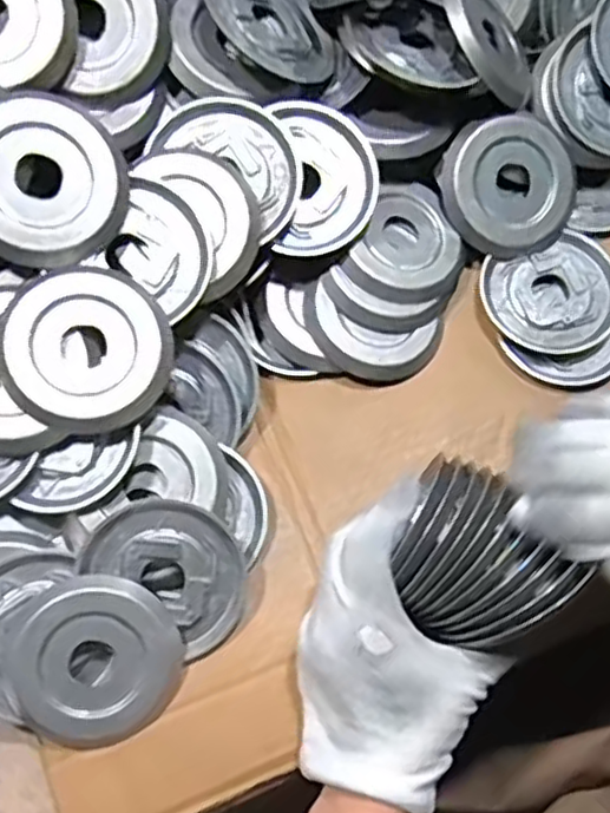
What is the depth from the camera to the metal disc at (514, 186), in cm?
46.8
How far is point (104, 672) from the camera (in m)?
0.388
